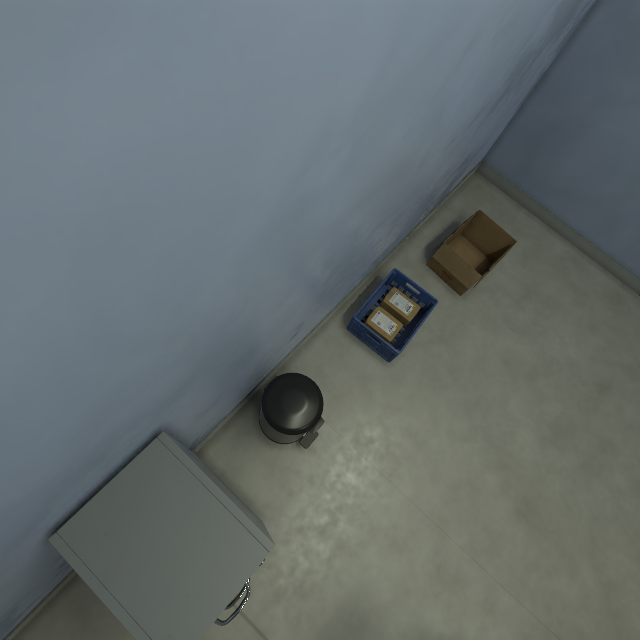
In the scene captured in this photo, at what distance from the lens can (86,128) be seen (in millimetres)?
314

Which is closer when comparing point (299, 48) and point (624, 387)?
point (299, 48)

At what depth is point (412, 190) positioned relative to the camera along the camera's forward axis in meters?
1.54

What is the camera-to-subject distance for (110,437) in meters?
0.83

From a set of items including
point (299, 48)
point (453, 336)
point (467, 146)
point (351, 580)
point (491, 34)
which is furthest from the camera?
point (453, 336)

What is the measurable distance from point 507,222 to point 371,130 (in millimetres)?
2222

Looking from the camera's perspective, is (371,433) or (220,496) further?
(371,433)

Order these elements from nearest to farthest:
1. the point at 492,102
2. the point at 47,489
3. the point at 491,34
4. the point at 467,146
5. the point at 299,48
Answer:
the point at 299,48 → the point at 47,489 → the point at 491,34 → the point at 492,102 → the point at 467,146

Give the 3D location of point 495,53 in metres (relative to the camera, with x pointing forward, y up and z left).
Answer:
(1.105, 0.742, -0.489)

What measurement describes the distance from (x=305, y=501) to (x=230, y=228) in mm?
1515

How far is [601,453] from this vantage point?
2123 millimetres

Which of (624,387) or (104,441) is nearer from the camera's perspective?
(104,441)

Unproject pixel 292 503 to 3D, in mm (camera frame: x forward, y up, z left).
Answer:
(1771, -819, 123)

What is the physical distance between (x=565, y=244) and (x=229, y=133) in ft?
9.34

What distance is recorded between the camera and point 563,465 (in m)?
2.06

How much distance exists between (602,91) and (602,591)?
2454 millimetres

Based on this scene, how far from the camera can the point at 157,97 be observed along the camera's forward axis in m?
0.34

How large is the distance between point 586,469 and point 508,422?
462 millimetres

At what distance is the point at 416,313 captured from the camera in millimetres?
2169

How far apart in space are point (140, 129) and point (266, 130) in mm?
191

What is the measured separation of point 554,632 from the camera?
175.1cm

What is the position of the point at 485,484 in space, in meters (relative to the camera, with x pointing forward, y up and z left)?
(1.952, -0.809, -0.814)

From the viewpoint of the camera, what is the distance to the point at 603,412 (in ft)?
7.29
